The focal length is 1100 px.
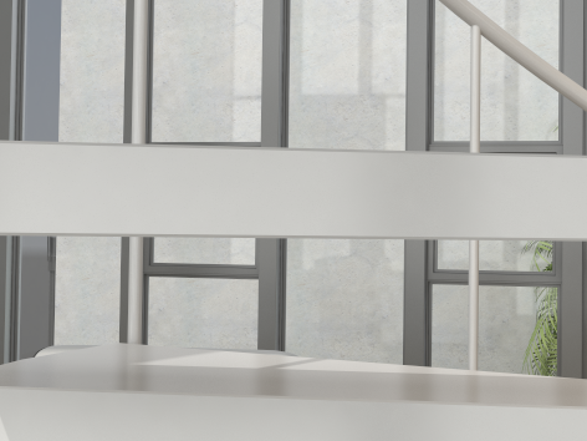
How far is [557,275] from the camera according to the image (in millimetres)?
6387

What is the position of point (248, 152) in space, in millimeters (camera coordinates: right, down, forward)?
(-30, -45, 726)

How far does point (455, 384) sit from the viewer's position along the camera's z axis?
3.40 feet

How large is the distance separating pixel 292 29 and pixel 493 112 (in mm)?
1359

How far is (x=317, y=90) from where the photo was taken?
268 inches

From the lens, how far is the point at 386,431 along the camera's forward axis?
942mm

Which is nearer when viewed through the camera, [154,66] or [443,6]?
[443,6]

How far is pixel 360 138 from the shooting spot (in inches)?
266

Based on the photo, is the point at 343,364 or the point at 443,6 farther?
the point at 443,6

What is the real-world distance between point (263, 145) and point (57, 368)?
18.7ft

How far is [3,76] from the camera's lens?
23.9ft

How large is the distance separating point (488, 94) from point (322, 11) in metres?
1.15

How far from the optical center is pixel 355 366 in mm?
1152

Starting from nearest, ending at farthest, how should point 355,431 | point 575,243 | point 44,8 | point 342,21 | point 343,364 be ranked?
point 355,431, point 343,364, point 575,243, point 342,21, point 44,8

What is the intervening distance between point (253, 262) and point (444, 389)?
5938mm

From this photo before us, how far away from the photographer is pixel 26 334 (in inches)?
289

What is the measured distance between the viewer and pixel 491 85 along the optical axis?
6528mm

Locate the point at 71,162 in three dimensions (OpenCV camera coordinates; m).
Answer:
(-0.14, -0.04, 0.71)

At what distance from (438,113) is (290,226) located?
19.6 ft

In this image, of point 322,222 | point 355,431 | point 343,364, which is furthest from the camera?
point 343,364

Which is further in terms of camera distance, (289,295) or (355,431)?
(289,295)

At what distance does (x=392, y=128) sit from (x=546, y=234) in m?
5.98

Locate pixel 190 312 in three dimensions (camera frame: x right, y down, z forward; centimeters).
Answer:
(-65, 58, 704)
